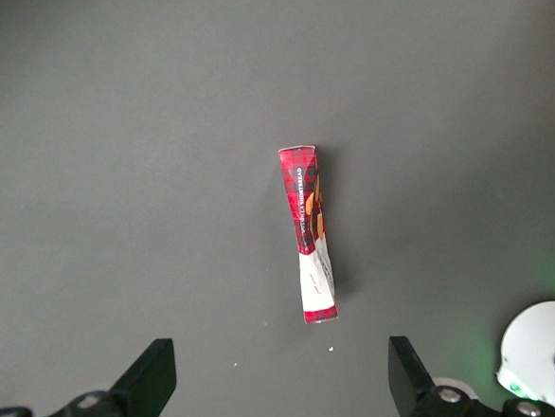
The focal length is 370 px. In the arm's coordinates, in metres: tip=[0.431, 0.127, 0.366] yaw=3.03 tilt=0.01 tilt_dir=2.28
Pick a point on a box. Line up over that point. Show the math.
Box: at (310, 232)
Where the gripper would land: (292, 228)
Gap right in the image ≈ 0.021 m
Gap up in the image ≈ -0.005 m
Image right, in the arm's axes = (cos(yaw), sin(yaw)) = (cos(3.03), sin(3.03)) = (-0.994, 0.111)
Image up, in the arm's axes = (-sin(yaw), cos(yaw)) = (-0.111, -0.994)
Move = gap right · image right + gap up · image up = 0.021 · (-0.994, 0.111) + (-0.005) · (-0.111, -0.994) = (-0.020, 0.007) m
Goal = tip + move = (0.431, 0.127) + (-0.020, 0.007) = (0.411, 0.134) m
Length of the move = √((-0.020)² + 0.007²) = 0.021 m
Lined up before the move (within 0.02 m)? 0.021 ≥ 0.02, so no
